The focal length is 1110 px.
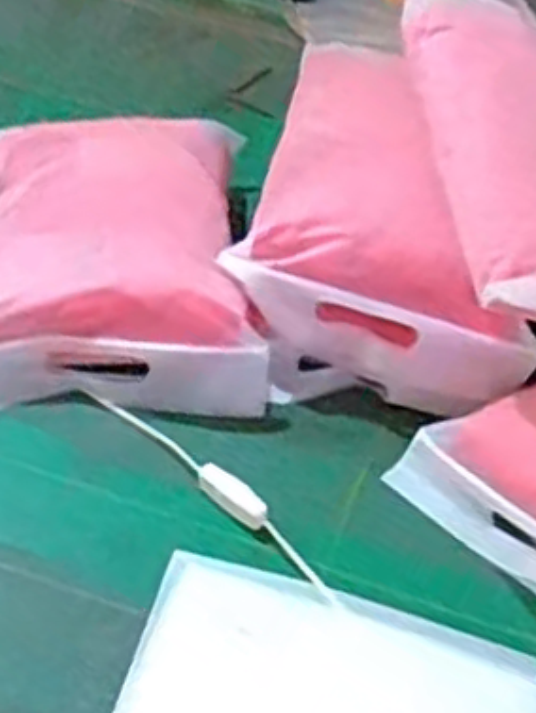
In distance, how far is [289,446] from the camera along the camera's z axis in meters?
0.822

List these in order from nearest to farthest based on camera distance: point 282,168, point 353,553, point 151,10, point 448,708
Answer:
1. point 448,708
2. point 353,553
3. point 282,168
4. point 151,10

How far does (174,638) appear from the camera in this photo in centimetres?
69.1

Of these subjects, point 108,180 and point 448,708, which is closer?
point 448,708

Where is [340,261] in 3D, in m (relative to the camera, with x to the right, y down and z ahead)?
(0.052, -0.068, 0.830)

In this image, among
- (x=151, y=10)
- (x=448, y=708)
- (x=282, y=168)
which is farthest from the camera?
(x=151, y=10)

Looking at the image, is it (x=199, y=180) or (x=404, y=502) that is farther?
(x=199, y=180)

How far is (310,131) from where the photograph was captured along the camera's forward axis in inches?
35.66

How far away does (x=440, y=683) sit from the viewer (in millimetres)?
698

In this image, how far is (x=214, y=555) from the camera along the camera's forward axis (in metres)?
0.752

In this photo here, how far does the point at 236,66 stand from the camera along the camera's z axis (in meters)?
1.252

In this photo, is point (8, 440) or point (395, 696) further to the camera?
point (8, 440)

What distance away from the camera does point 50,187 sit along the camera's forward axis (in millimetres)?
930

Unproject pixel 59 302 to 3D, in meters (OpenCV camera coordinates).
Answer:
(-0.152, -0.039, 0.805)

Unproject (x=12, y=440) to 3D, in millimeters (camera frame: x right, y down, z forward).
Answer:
(-187, 61, 802)

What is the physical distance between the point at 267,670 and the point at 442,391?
277mm

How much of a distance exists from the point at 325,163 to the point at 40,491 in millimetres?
332

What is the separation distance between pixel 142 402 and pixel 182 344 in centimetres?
5.2

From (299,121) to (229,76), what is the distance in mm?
336

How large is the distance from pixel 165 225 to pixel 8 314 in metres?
0.161

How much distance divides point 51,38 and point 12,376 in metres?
0.565

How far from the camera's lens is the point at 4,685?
64.7 cm

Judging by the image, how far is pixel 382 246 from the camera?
823mm
